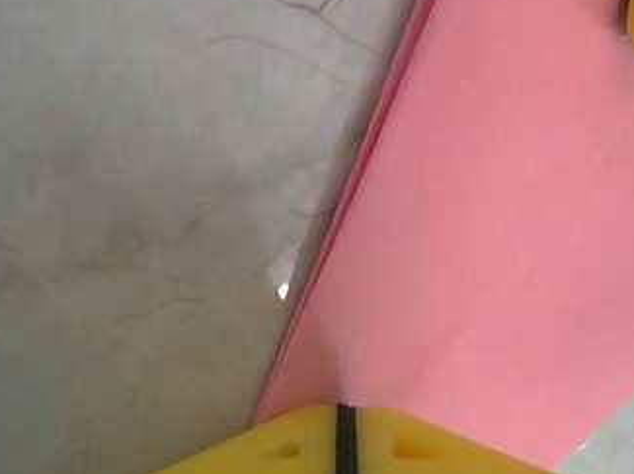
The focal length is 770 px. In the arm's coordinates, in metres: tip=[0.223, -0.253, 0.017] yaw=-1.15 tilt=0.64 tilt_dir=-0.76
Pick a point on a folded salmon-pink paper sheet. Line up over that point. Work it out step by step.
Folded salmon-pink paper sheet: pixel (566, 178)
Going straight down, the gripper lands at: (333, 438)
Error right in the image ≈ 0.039 m
Error up in the image ≈ 0.028 m
Image right, in the arm's axes = (cos(yaw), sin(yaw)) = (cos(-1.15), sin(-1.15)) = (0.408, -0.913)
Image up, in the arm's axes = (-sin(yaw), cos(yaw)) = (0.913, 0.408)
Move = error right × image right + error up × image up = 0.039 × (0.408, -0.913) + 0.028 × (0.913, 0.408) = (0.041, -0.024) m
Goal = tip + move = (0.223, -0.253) + (0.041, -0.024) = (0.264, -0.277) m
Distance to move = √(0.041² + (-0.024)²) = 0.048 m
Lined up to begin with (within 0.02 m)? 0.048 ≥ 0.02, so no
